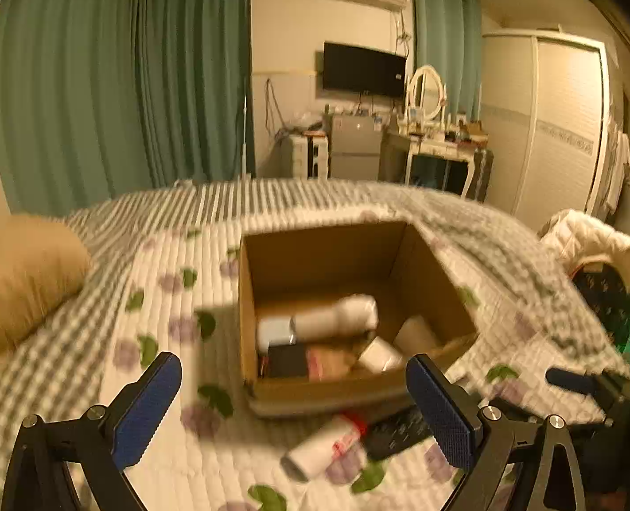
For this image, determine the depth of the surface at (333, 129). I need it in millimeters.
1798 millimeters.
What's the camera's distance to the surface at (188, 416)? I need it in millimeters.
214 millimeters.
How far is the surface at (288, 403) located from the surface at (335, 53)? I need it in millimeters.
2335 millimeters.
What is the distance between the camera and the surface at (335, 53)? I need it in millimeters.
1740 millimeters.
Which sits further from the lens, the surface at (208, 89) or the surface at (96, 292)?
The surface at (208, 89).
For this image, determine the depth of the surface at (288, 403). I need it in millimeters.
207 millimeters.
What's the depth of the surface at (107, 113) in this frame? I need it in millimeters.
1151 millimeters.
